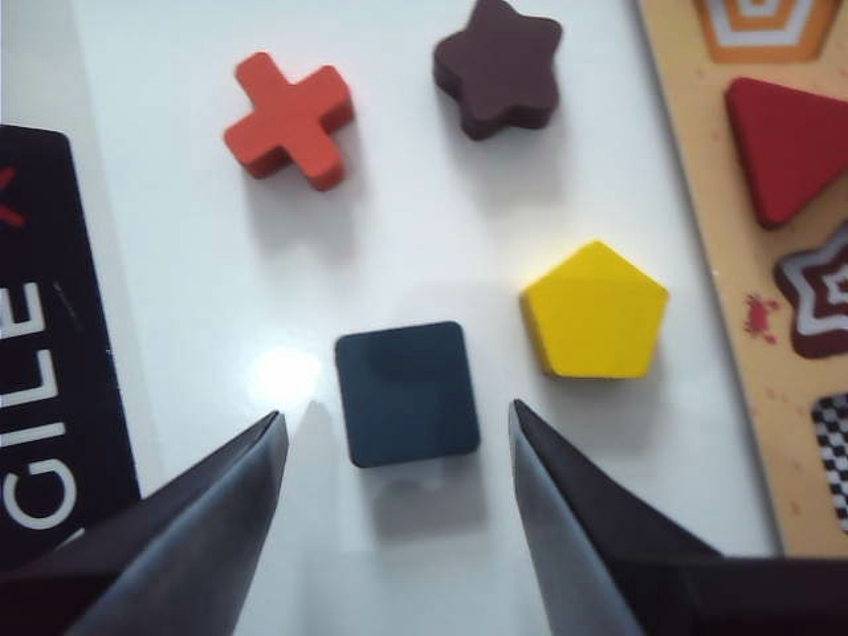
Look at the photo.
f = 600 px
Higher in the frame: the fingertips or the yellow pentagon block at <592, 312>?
The yellow pentagon block at <592, 312>
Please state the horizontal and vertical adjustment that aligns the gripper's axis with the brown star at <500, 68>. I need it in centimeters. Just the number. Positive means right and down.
+2.6, -7.3
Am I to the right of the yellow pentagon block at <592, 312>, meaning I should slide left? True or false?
False
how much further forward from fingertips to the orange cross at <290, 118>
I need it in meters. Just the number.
0.042
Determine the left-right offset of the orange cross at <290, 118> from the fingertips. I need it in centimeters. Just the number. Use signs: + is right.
-2.6
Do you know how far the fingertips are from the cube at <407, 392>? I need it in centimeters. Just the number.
1.0
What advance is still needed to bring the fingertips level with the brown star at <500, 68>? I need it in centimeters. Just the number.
4.9
